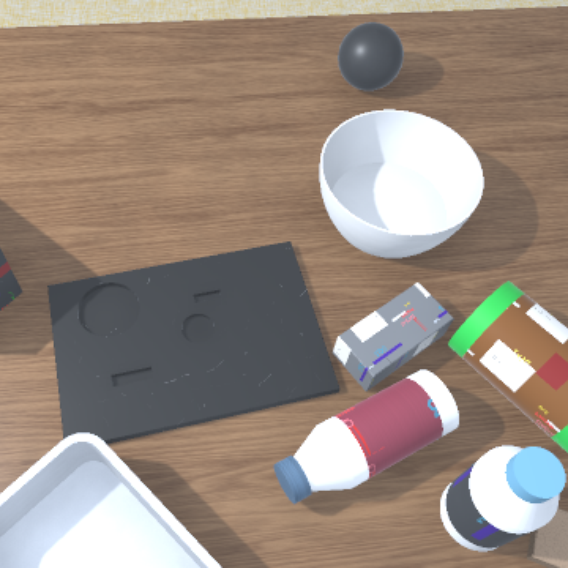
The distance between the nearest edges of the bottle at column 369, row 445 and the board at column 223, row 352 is 2.4 cm.
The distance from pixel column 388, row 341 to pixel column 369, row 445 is 9.3 cm.
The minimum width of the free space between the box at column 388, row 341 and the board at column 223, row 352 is 0.5 cm.
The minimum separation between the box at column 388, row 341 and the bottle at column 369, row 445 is 1.1 cm.
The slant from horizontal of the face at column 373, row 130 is 79 degrees.
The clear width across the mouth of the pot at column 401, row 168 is 13.6 cm.
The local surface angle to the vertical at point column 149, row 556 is 90 degrees.
